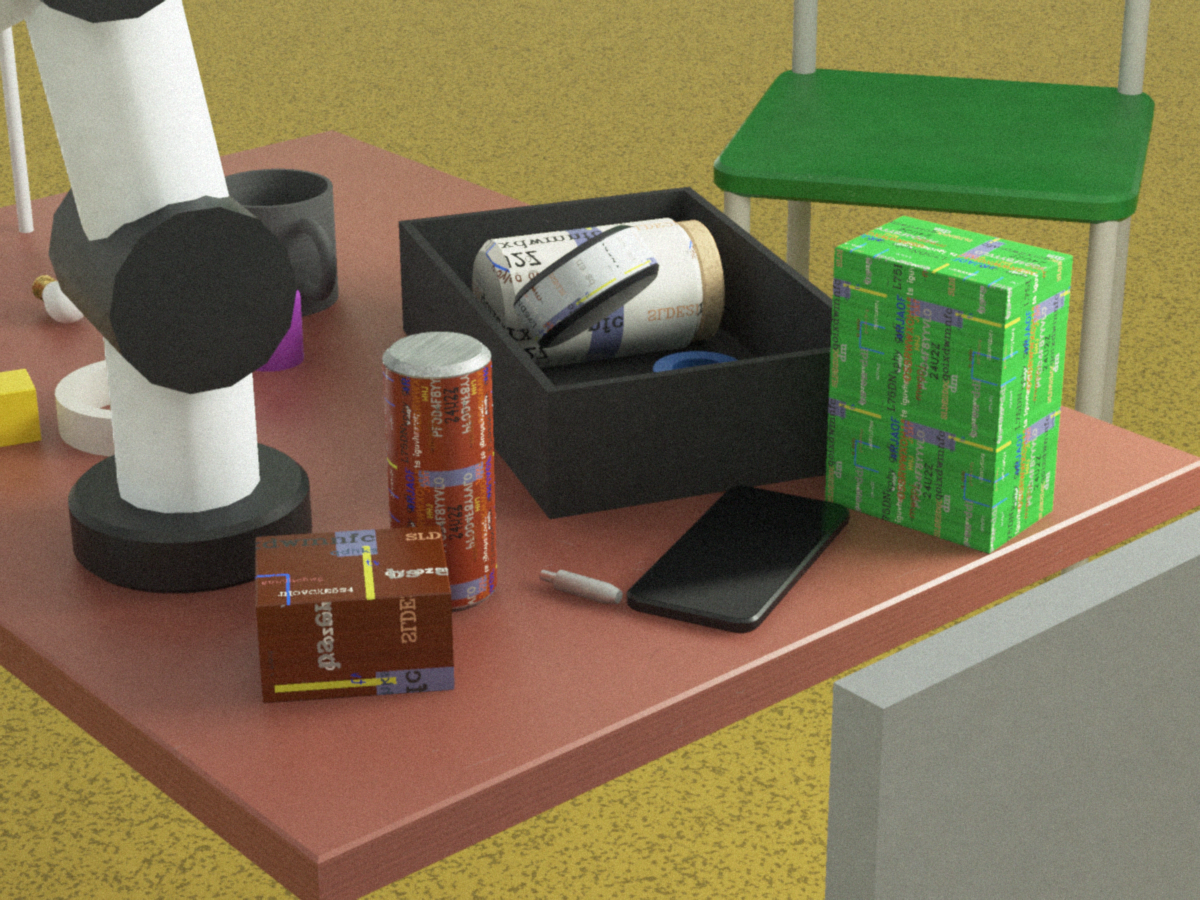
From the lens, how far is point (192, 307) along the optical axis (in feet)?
3.821

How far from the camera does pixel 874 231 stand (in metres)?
1.274

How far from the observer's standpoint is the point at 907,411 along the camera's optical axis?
4.122 ft

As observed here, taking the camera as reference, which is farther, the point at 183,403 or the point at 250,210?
the point at 250,210

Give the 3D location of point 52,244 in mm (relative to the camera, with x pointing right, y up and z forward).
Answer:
(-281, 106, 1224)

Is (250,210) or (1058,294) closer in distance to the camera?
(1058,294)

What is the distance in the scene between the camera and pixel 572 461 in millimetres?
1285

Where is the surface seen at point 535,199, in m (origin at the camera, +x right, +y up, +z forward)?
(-0.104, 0.405, 3.849)

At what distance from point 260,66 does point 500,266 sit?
10.759ft

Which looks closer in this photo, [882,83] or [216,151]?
[216,151]

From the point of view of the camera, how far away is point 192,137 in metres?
1.155

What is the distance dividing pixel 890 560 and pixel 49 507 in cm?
46.1

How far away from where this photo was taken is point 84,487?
1253 mm

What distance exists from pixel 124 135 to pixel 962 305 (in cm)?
42.5

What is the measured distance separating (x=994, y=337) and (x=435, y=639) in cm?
32.6

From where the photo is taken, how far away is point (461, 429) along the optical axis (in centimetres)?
115.5

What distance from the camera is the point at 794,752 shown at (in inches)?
90.63
